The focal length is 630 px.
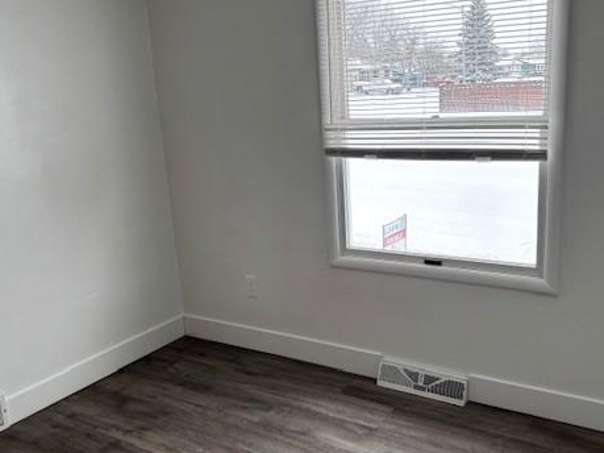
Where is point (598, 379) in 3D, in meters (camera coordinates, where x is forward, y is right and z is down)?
(2.78, 1.32, 0.68)

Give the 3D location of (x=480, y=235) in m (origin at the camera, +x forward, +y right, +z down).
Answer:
(2.98, 0.85, 0.04)

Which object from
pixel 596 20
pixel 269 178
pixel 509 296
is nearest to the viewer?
pixel 596 20

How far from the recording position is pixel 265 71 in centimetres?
339

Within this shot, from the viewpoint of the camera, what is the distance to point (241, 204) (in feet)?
12.1

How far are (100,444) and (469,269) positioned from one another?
1.93 meters

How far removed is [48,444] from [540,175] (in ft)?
8.42

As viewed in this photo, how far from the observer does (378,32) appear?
2.99 meters

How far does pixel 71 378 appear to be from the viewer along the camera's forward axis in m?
3.44

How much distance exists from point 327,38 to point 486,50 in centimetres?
80

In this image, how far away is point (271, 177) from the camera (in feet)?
11.6

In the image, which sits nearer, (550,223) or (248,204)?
(550,223)

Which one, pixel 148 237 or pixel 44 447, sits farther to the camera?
pixel 148 237

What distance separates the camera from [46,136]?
127 inches

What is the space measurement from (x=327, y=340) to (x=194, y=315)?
1.00 metres

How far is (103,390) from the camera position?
348 cm

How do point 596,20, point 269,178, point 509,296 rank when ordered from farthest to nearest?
point 269,178, point 509,296, point 596,20

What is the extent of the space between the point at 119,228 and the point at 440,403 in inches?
79.7

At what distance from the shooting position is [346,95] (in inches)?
124

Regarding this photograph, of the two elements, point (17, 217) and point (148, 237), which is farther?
point (148, 237)

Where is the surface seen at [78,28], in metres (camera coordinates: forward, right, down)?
(3.34, -1.17, -1.04)

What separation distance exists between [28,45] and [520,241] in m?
2.53

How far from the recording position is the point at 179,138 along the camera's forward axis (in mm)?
3824
